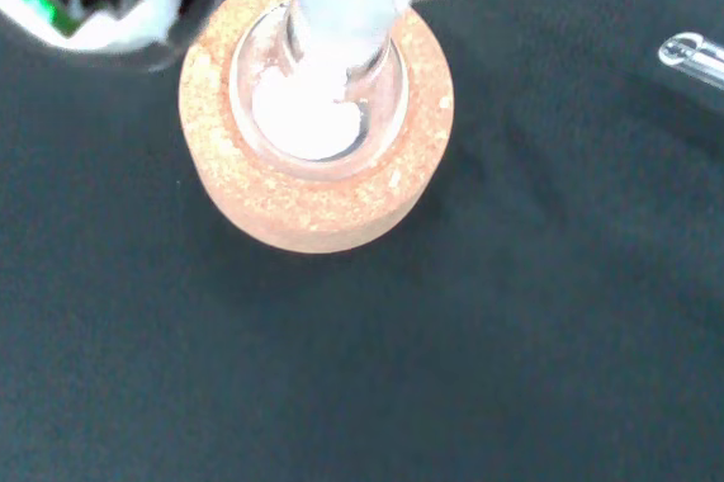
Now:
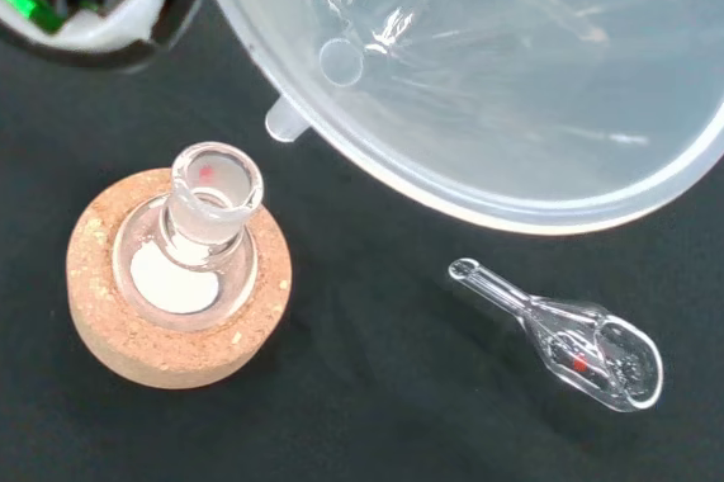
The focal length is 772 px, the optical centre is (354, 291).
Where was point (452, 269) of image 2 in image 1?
[663, 52]
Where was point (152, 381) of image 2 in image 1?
[303, 245]
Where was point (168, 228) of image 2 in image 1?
[293, 51]
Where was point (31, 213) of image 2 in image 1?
[133, 63]
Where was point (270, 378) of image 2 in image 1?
[441, 227]
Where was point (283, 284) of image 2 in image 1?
[443, 102]
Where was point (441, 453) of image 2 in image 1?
[669, 294]
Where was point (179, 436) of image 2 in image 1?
[343, 308]
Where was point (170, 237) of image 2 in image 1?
[297, 62]
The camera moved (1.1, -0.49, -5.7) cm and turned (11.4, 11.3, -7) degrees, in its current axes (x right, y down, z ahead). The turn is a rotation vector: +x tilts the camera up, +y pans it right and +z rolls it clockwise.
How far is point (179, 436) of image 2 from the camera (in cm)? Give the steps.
Match in image 1: (343, 308)
Lens distortion: small
With the camera's turn undone = (343, 308) rotated by (-11.4, -11.3, 7) degrees = (174, 456)
Parallax in y = 456 - 436 = 20 px
Pixels from centre = 456 - 291 = 165 px
Depth = (focal length × move down - pixels from centre × move ahead) / parallax = (772 × (-0.49) - 165 × (-5.7)) / 20 = (-378.28 - (-940.5)) / 20 = 562.22 / 20 = 28.1 cm
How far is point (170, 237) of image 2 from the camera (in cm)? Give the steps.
Match in image 1: (297, 62)
Lens distortion: small
With the camera's turn undone = (297, 62) rotated by (-11.4, -11.3, 7) degrees = (164, 203)
Parallax in y = 203 - 237 = -34 px
Pixels from centre = 203 - 291 = -88 px
Depth = (focal length × move down - pixels from centre × move ahead) / parallax = (772 × (-0.49) - (-88) × (-5.7)) / (-34) = (-378.28 - 501.6) / (-34) = -879.88 / (-34) = 25.9 cm
